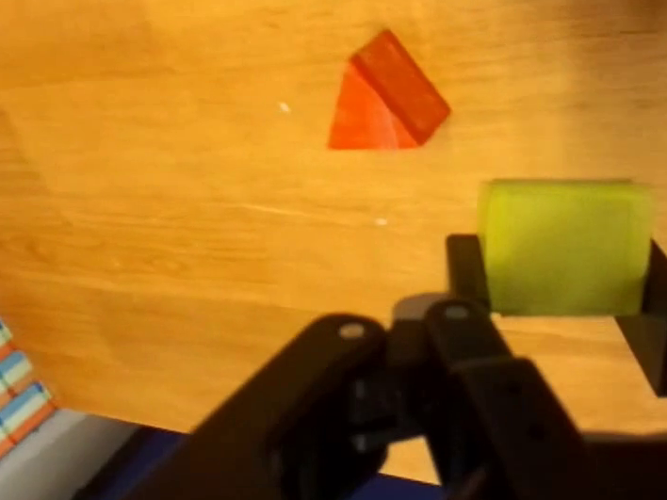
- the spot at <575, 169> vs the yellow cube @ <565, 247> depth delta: 16.2 centimetres.
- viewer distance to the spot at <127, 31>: 39.6 centimetres.
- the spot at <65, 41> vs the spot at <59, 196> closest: The spot at <65, 41>.
